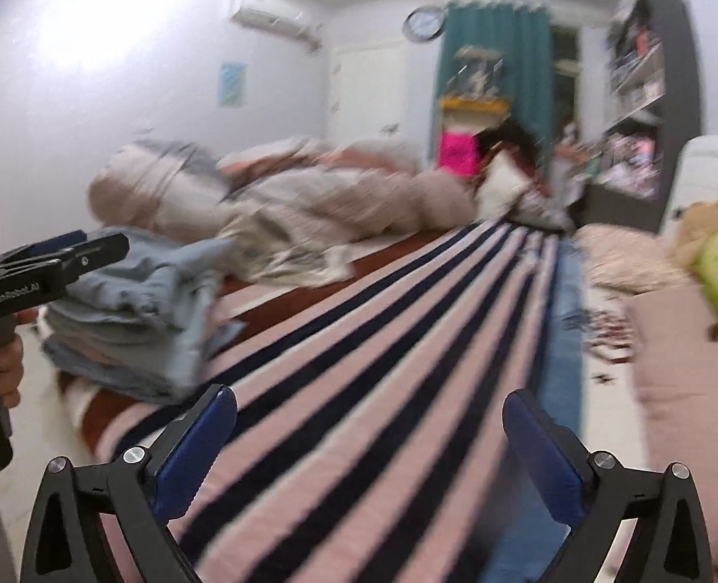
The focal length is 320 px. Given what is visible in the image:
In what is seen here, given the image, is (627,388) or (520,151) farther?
(520,151)

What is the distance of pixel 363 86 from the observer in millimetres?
2984

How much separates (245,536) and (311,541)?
5.6cm

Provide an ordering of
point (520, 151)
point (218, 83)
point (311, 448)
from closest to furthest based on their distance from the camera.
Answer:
point (311, 448), point (520, 151), point (218, 83)

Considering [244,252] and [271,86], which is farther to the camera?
[271,86]

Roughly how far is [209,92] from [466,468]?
2861mm

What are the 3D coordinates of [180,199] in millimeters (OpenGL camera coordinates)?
(-393, 203, -607)

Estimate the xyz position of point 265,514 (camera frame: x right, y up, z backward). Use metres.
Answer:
(-0.081, -0.190, -0.219)

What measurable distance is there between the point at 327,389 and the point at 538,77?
3020 millimetres

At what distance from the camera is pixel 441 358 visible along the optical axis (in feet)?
1.45

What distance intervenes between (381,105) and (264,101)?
1.22m

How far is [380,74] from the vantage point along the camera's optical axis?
111.50 inches

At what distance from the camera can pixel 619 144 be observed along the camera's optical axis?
4.652 feet

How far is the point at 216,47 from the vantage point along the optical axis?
1.90 metres

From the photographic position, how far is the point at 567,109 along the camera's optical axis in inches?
81.89

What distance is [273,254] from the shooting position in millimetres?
678

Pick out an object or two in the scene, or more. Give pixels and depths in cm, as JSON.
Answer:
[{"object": "striped blanket", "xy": [375, 385], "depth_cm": 38.6}]

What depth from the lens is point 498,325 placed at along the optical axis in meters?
0.53
